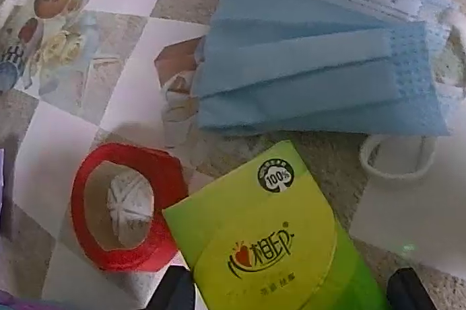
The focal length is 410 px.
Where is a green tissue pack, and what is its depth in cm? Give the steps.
Position in the image: (279, 263)
Opposite edges: (206, 308), (342, 227)
Size in pixels = √((342 - 206)² + (308 - 227)²) = 158 px
True size ≈ 4.5 cm
Depth = focal length × true size / size in pixels = 410 × 4.5 / 158 = 11.7 cm
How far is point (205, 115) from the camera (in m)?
0.15
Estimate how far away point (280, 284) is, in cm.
11.1
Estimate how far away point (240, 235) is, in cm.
11.6
